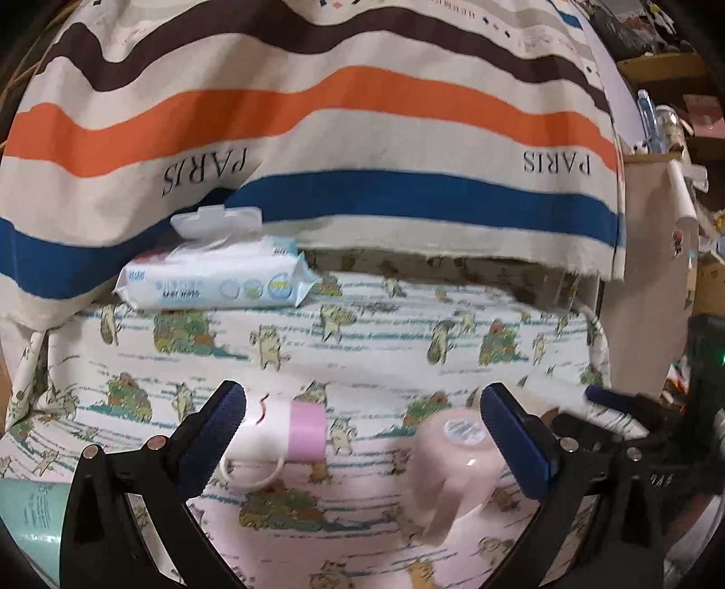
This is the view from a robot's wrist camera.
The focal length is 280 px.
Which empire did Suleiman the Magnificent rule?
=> The Ottoman Empire
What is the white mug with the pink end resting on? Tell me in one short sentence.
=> It is resting on a white cloth printed with cartoon animals.
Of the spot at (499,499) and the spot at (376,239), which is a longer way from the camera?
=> Given the spot at (499,499) and the spot at (376,239), the farther one from the lens is the spot at (376,239).
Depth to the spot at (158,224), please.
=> The depth at the spot at (158,224) is 23.3 centimetres.
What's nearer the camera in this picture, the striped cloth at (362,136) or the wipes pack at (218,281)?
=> Looking at the striped cloth at (362,136) and the wipes pack at (218,281), the camera sits closer to the wipes pack.
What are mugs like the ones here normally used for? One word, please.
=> Drinking
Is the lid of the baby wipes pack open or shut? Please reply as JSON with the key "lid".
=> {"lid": "open"}
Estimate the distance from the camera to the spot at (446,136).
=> The range from the camera to the spot at (446,136) is 30.8 centimetres.
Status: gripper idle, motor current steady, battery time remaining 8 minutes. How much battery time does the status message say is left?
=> 8 minutes
